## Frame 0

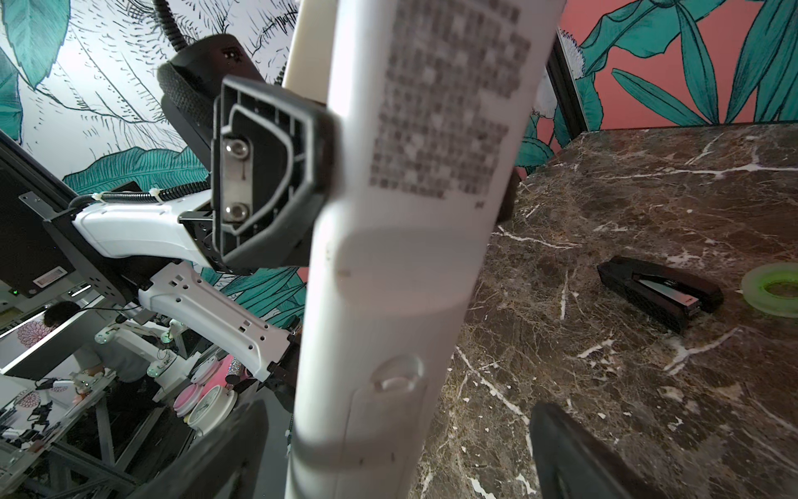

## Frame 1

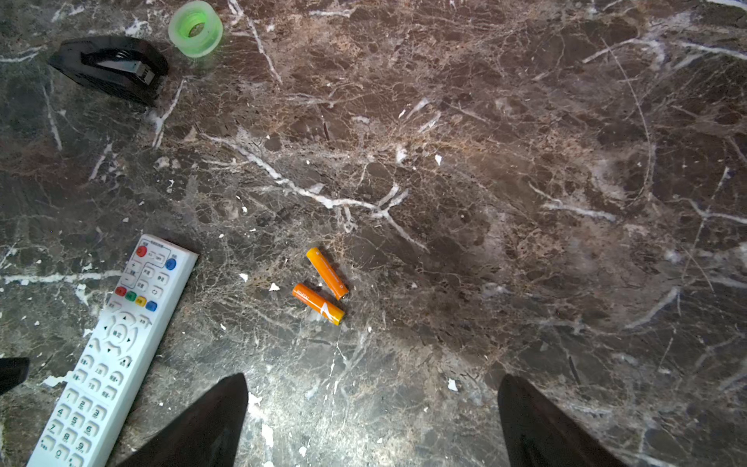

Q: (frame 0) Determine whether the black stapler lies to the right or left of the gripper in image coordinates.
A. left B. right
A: B
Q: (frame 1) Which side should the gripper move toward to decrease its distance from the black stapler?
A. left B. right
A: A
